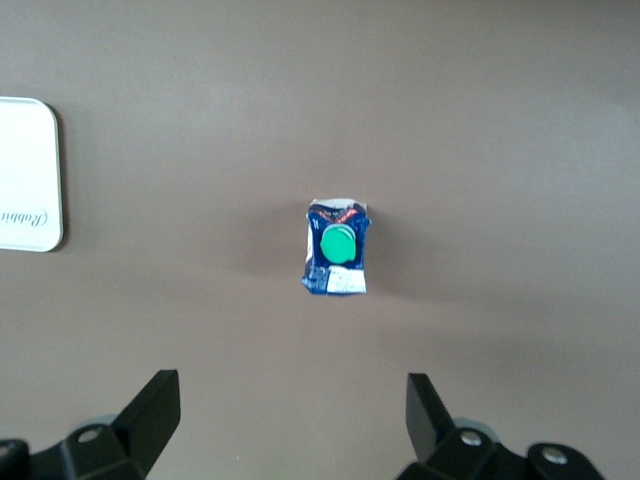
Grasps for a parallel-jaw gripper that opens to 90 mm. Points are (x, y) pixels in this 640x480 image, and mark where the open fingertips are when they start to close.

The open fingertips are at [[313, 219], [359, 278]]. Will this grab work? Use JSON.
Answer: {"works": false, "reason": "too_narrow"}

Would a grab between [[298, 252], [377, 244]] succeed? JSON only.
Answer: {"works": true}

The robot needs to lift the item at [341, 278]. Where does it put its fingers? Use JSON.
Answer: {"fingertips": [[299, 246], [373, 251]]}

